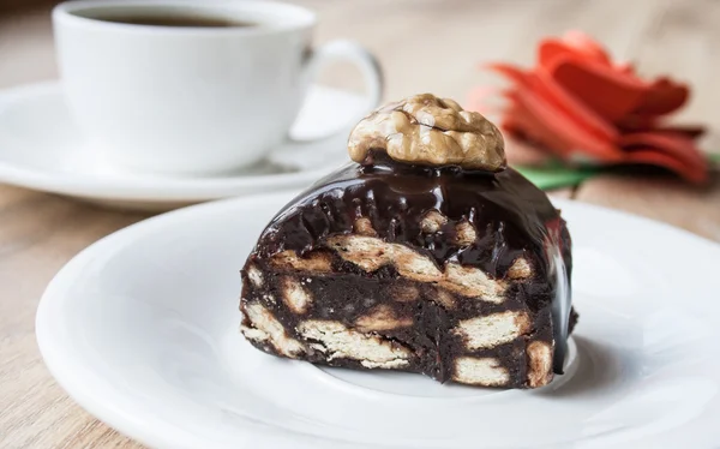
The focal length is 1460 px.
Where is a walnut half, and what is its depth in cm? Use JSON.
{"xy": [430, 135], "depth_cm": 30.6}
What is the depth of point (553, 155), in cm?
47.8
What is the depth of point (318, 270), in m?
0.31
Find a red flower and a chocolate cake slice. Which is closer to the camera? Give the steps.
Red flower: pixel (598, 108), depth ~ 47.6 cm
Chocolate cake slice: pixel (418, 258), depth ~ 30.5 cm
Comparison: 30.5 < 47.6
Closer: chocolate cake slice
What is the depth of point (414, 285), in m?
0.31
